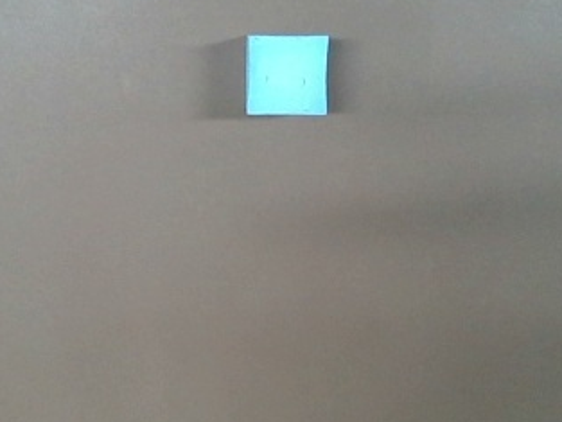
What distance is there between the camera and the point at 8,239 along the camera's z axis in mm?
597

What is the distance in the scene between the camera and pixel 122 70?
0.574 meters

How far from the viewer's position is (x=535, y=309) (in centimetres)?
65.6

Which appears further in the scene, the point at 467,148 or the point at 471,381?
the point at 471,381

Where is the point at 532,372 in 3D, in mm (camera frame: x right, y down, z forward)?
(229, 149, 669)

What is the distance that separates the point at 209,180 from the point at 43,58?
174 mm

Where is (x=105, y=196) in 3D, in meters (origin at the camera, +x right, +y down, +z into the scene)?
(-0.155, -0.013, 0.597)

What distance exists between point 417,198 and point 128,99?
264 mm

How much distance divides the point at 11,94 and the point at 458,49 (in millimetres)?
377

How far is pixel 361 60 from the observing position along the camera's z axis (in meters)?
0.591

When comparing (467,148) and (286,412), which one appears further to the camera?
(286,412)

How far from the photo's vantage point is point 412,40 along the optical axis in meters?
0.592

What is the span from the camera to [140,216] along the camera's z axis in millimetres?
603

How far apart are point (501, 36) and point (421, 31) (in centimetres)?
6.7

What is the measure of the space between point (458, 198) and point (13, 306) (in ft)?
1.339

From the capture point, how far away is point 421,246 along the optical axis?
63.3 cm

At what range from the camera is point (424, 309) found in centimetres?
64.7

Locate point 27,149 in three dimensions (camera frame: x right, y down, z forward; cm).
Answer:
(-21.9, -5.3, 58.1)

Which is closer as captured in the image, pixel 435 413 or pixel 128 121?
pixel 128 121

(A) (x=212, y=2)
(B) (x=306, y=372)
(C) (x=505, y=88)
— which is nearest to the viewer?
(A) (x=212, y=2)

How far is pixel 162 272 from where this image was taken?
0.617 meters

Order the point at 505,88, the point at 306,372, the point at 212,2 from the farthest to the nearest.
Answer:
the point at 306,372, the point at 505,88, the point at 212,2

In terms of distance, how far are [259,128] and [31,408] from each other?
338mm
